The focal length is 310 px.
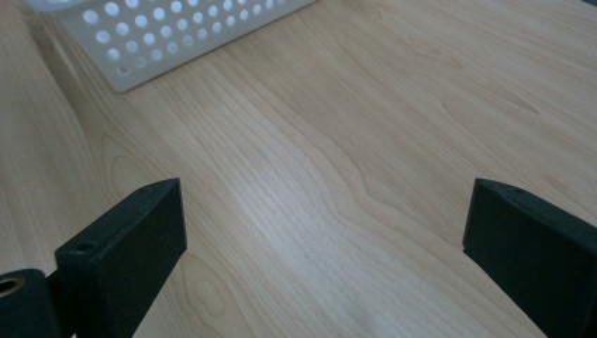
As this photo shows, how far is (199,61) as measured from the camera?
11.38 inches

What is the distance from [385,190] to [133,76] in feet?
0.74

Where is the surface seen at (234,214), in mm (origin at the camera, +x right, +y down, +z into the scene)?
(-42, 31, 205)

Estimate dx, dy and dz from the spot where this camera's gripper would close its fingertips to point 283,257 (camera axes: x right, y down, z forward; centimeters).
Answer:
(-1.8, 4.8, 7.7)

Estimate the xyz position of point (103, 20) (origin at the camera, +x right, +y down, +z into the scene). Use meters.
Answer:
(-0.138, -0.105, 0.215)

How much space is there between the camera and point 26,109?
261 mm

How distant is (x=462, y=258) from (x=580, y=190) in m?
0.10

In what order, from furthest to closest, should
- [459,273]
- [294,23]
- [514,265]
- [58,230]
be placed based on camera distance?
[294,23] → [58,230] → [459,273] → [514,265]

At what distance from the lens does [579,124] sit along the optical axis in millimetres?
240

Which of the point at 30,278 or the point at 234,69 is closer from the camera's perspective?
the point at 30,278

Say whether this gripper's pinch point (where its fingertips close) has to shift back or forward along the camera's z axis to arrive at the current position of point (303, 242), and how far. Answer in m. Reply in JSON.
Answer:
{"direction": "forward", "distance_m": 0.082}

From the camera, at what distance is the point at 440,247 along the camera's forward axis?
0.625 ft

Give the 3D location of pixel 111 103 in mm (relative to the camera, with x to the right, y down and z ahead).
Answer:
(-160, -56, 262)

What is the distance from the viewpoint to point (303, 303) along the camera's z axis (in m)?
0.17

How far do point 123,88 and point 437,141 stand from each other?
263 mm

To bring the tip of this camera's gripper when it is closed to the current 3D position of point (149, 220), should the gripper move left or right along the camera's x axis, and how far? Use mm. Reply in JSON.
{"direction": "left", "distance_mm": 46}

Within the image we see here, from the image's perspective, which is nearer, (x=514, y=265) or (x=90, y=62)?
(x=514, y=265)

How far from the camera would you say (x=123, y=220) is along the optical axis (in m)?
0.07

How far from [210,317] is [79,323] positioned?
124 mm

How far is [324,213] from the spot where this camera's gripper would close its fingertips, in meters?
0.10

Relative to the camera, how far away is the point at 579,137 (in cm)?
23.4

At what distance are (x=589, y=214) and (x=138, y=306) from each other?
26.3 cm

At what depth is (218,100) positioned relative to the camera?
262 millimetres

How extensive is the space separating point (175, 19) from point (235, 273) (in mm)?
205

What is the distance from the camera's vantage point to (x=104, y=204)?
0.21 m

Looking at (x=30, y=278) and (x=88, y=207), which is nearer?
(x=30, y=278)

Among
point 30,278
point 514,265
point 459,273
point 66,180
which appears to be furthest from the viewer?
point 66,180
